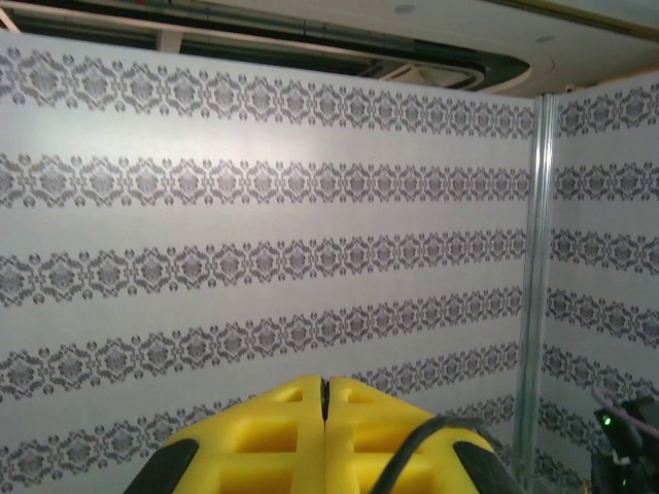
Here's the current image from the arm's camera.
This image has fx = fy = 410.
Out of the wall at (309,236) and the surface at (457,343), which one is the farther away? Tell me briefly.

Probably the surface at (457,343).

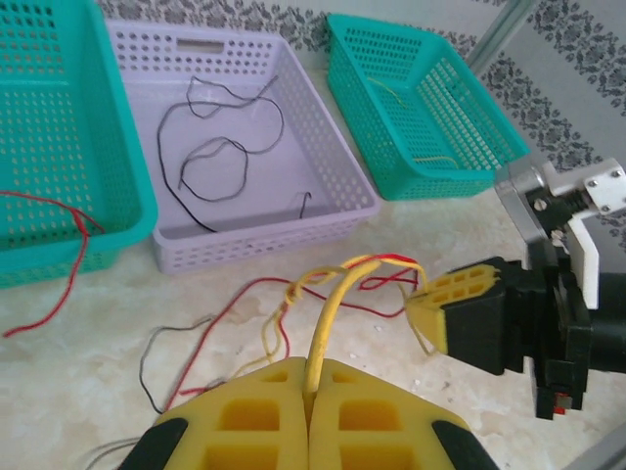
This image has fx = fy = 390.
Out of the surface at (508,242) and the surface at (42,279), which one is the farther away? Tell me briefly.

Probably the surface at (508,242).

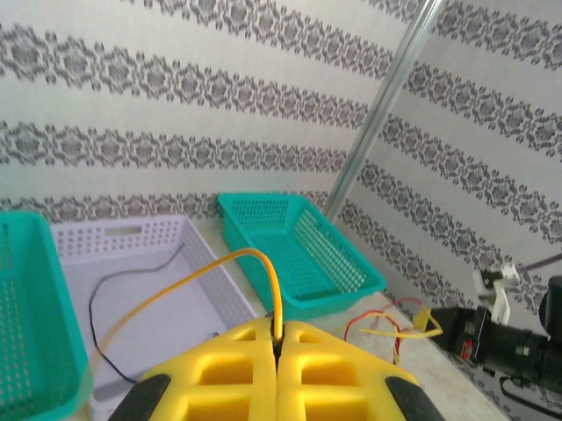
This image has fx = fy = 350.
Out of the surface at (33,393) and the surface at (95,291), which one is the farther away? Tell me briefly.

Probably the surface at (95,291).

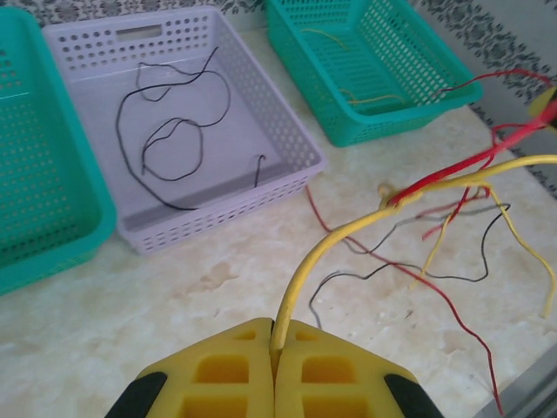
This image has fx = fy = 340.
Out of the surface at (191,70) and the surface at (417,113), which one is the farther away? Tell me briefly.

Probably the surface at (191,70).

